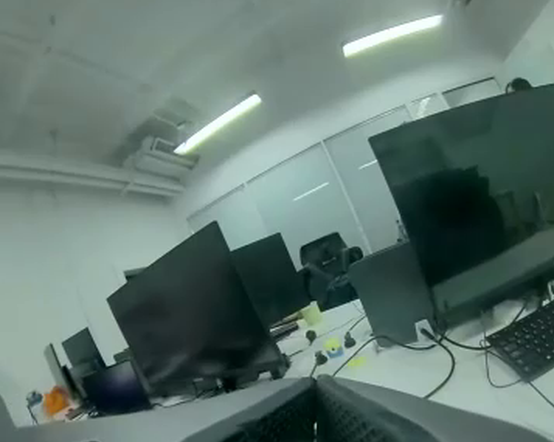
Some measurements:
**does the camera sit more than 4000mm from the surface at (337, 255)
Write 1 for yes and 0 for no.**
0

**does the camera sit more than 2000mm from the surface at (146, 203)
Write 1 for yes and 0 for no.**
1

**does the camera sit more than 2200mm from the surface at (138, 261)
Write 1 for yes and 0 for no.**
1

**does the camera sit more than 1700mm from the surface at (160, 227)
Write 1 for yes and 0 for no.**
1

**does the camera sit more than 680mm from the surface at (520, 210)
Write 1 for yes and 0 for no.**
0

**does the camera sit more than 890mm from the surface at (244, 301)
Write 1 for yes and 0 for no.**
0

